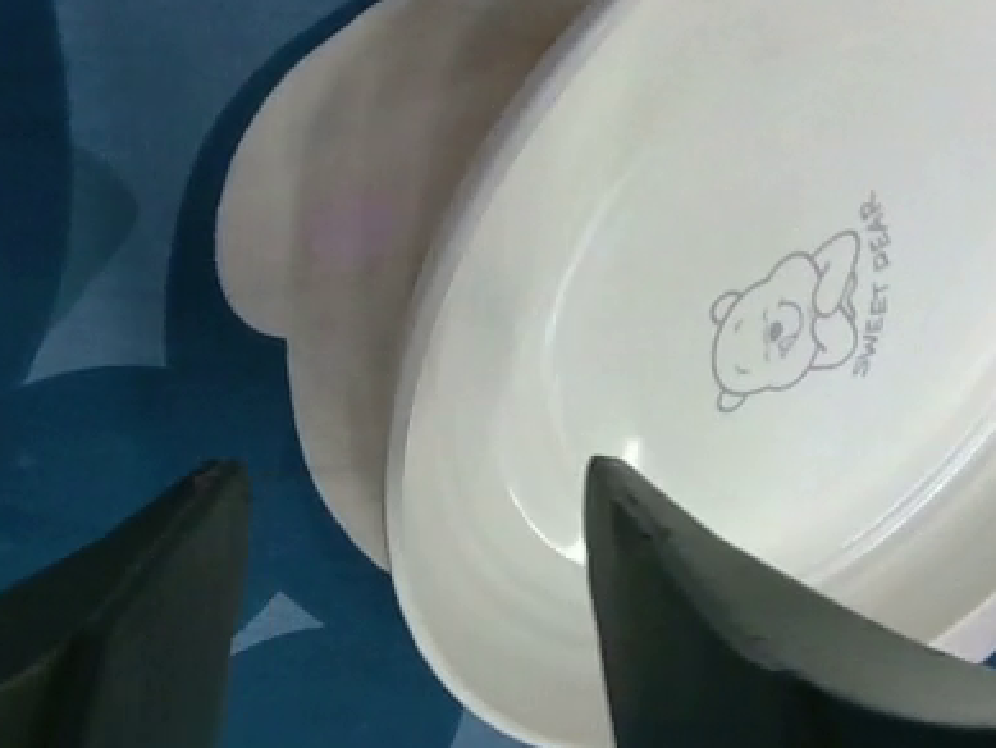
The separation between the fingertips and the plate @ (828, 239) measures 10.3 cm.
